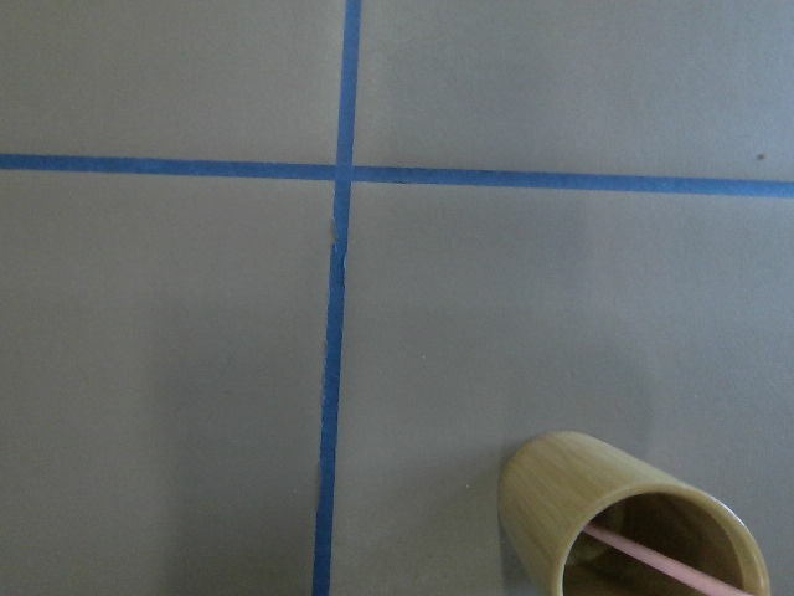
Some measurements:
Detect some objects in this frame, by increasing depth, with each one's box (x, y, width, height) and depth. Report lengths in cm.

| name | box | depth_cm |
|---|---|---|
| pink stick | [583, 524, 169, 72] | 23.2 |
| bamboo cup | [499, 432, 271, 164] | 26.2 |

